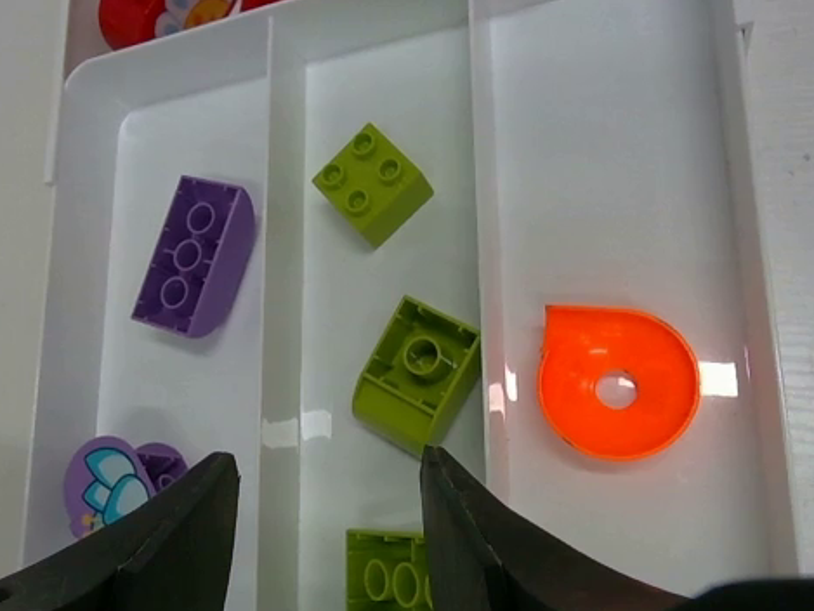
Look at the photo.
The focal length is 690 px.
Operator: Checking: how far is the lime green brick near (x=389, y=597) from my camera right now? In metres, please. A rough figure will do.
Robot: 0.22 metres
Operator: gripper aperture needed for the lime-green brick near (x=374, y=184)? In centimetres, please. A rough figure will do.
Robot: 4 centimetres
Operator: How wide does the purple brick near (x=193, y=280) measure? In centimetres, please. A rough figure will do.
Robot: 4 centimetres
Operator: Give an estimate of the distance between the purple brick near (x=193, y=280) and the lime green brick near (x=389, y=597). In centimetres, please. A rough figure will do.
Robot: 15 centimetres
